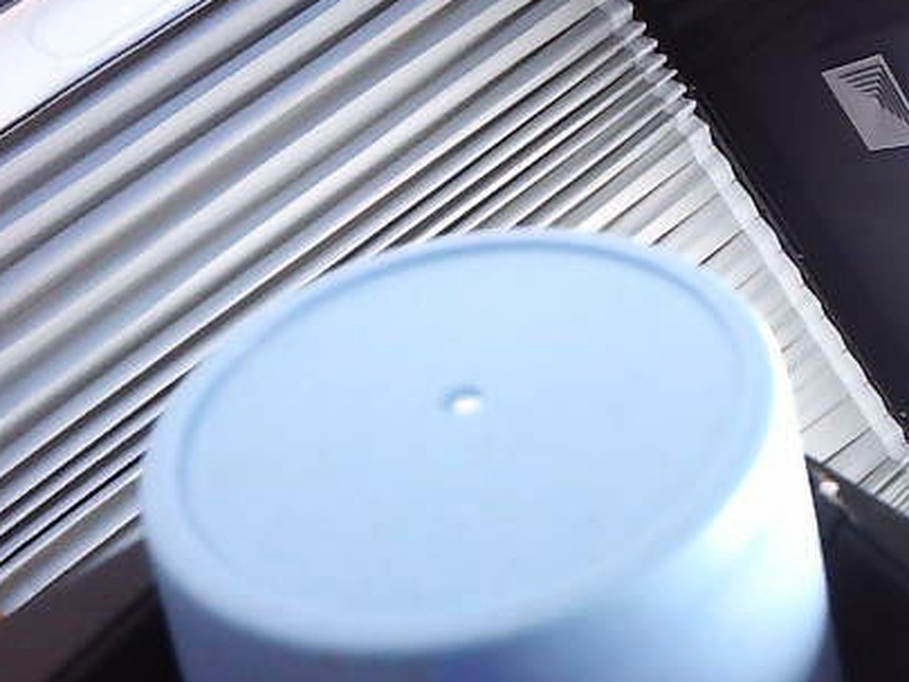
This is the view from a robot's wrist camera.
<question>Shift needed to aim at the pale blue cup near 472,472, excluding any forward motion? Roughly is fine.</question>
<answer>5 millimetres to the left, then 25 millimetres up</answer>
